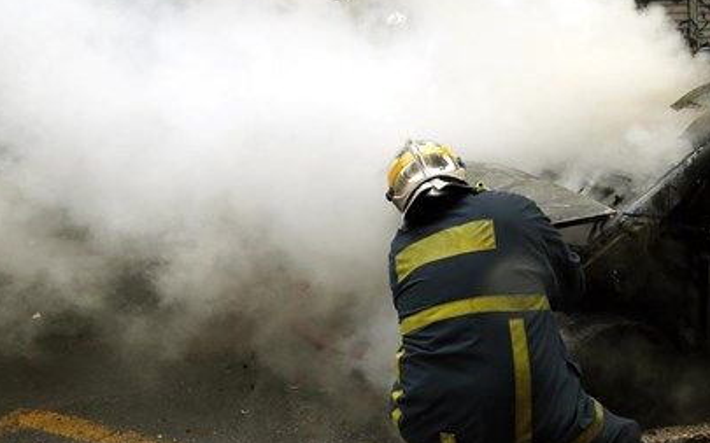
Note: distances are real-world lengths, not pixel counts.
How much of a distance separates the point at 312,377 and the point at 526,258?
213 centimetres

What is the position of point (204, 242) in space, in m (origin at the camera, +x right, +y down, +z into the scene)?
(-0.91, 0.13, 5.11)

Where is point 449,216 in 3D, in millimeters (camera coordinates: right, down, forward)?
(304, -17, 2672)

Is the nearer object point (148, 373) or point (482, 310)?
point (482, 310)

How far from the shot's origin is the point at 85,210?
543 cm

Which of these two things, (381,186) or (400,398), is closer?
(400,398)

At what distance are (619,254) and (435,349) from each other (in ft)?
4.15

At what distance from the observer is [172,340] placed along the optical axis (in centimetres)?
494

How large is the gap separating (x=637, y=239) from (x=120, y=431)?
2.56 meters

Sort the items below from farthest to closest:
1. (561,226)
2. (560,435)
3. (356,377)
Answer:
(356,377) > (561,226) > (560,435)

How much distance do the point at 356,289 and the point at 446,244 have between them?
2093mm

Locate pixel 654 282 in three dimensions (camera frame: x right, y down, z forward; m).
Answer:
(1.29, 0.26, 3.55)

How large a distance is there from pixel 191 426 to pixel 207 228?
1.41 m

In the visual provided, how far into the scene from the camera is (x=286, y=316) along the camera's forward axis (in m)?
4.93

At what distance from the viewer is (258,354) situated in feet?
15.6

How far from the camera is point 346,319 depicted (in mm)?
4678

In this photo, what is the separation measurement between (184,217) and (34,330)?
115 cm

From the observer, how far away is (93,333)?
513 centimetres

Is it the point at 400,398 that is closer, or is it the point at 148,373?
the point at 400,398

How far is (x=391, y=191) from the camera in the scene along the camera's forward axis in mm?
2895

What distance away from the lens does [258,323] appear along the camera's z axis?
501 cm

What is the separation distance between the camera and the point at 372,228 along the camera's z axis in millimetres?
4570

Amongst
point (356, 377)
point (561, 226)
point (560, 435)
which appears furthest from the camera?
point (356, 377)
